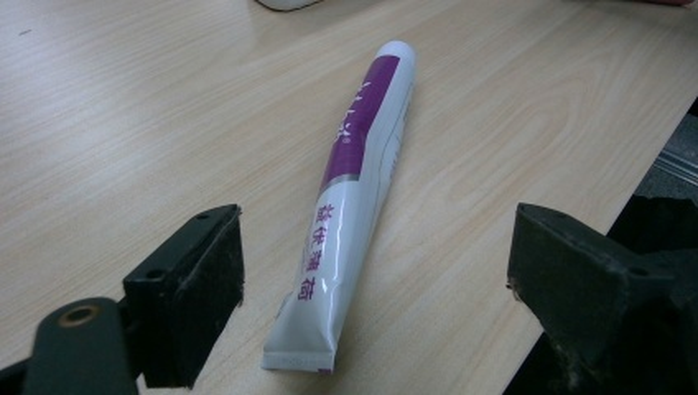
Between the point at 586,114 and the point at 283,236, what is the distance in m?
0.20

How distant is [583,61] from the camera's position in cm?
26.6

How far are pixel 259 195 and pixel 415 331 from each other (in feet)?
0.32

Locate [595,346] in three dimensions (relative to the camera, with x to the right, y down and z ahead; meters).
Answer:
(0.046, 0.028, 0.066)

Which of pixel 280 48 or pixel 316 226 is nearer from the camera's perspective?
pixel 316 226

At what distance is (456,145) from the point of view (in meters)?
0.20

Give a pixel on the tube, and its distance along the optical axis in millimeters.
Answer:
(354, 190), 145 millimeters

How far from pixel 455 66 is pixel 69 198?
0.25 metres

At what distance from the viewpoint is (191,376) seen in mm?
70

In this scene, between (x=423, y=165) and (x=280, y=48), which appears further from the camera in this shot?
(x=280, y=48)

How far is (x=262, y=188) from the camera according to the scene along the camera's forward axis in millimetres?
183

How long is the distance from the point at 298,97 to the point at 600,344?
0.20 m

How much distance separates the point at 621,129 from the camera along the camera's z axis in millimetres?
219

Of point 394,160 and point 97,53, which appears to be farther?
point 97,53

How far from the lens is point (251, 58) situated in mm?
257

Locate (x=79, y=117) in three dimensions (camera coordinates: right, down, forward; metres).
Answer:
(-0.161, -0.048, 0.213)

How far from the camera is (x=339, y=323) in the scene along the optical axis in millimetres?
118

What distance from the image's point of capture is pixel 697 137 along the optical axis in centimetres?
101.0
